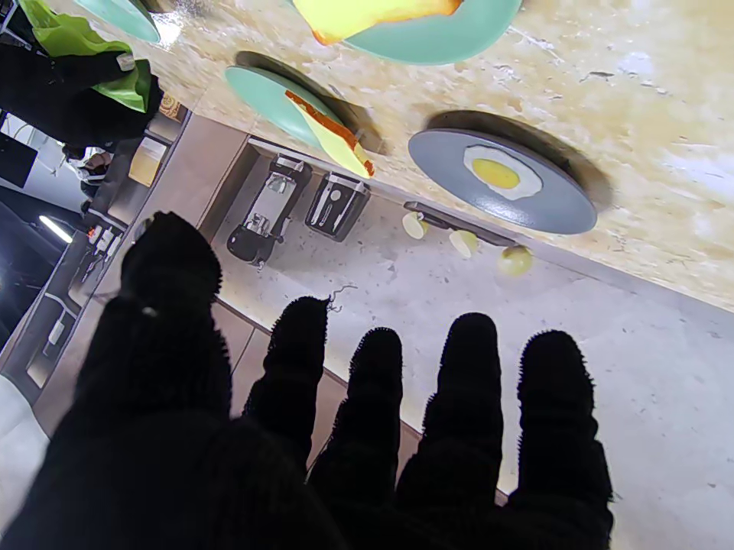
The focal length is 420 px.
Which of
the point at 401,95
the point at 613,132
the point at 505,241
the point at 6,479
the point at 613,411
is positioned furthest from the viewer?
the point at 6,479

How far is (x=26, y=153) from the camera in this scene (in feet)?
7.634

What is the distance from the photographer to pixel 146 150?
945 mm

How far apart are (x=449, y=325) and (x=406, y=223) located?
17.7cm

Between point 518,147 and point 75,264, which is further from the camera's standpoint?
point 75,264

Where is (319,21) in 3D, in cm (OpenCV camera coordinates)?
(-3.0, -15.8, 26.0)

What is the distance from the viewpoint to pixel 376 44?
0.272 meters

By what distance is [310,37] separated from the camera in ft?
1.126

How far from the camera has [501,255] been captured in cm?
63.7

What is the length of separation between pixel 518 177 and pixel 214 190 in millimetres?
656

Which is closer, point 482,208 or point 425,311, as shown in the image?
point 482,208

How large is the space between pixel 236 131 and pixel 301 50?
0.561m

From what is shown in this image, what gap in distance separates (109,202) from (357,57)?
0.859 meters

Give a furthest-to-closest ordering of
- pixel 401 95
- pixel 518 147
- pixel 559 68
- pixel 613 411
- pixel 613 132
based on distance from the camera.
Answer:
pixel 613 411
pixel 401 95
pixel 518 147
pixel 613 132
pixel 559 68

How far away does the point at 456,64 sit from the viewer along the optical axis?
0.286 metres

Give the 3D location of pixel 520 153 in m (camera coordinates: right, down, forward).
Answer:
(0.112, -0.090, 0.322)

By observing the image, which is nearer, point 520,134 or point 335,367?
point 520,134

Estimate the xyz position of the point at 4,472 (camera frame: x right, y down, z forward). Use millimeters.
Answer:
(-814, 445, 849)

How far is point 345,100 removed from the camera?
0.435 metres

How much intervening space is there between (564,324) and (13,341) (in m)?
1.199

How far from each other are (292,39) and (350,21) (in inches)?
5.49

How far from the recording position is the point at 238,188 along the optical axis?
2.724 feet

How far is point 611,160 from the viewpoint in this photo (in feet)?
1.017
